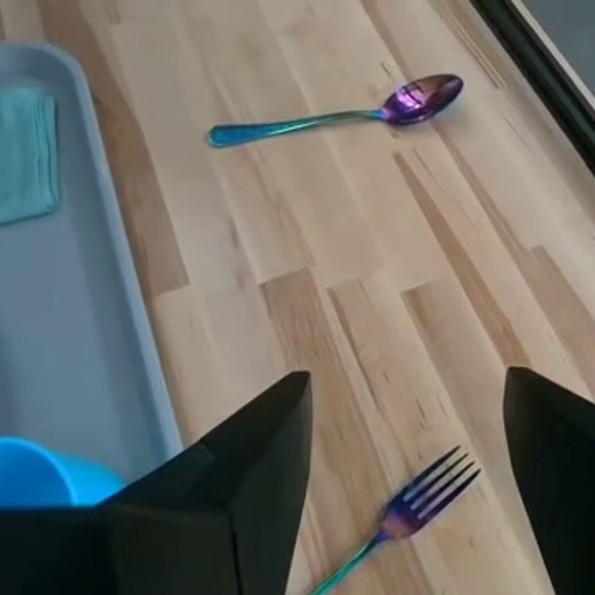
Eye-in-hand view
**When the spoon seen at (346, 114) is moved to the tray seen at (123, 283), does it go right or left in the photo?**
left

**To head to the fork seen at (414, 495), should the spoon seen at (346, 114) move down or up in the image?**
down

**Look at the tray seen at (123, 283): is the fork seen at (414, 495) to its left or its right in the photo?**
right

